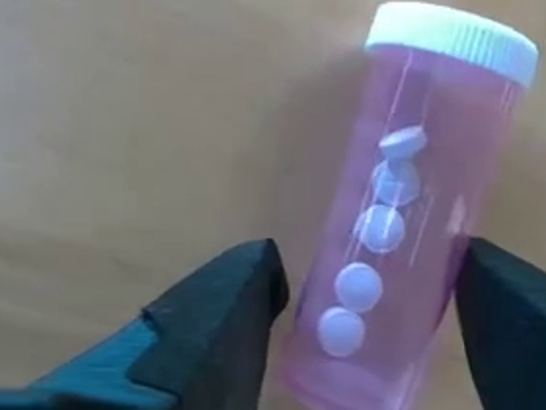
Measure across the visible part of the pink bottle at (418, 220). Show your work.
Real size ≈ 2.0 cm
Edges: (336, 191), (464, 237)
Size in pixels = √((464 − 336)² + (237 − 191)²) = 136 px
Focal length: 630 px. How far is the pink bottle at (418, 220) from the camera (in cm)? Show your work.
Distance = focal length × real size / size in pixels = 630 × 2.0 / 136 = 9.3 cm
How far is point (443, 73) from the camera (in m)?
0.088
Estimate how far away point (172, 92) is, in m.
0.099
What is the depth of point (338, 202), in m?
0.096
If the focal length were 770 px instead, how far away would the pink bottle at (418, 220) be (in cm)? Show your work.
Distance = focal length × real size / size in pixels = 770 × 2.0 / 136 = 11.3 cm
